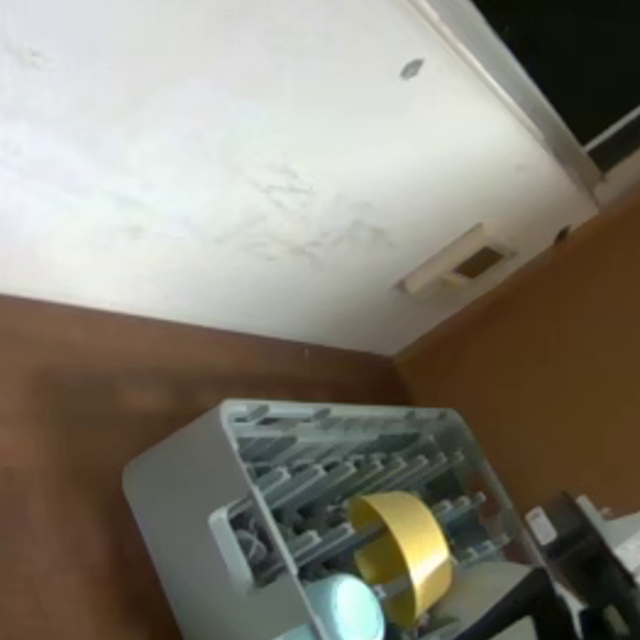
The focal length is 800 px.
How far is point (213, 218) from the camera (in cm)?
65.5
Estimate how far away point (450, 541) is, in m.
0.862
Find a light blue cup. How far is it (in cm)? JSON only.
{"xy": [340, 599], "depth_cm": 54.4}
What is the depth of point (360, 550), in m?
0.675
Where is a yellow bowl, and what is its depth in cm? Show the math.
Location: (411, 553)
Opposite edges: (372, 495), (429, 608)
Size in the image = √((429 - 372)² + (608 - 495)²) = 127 px
Physical size ≈ 10.5 cm
Distance = focal length · physical size / size in the image = 800 · 10.5 / 127 = 66.1 cm
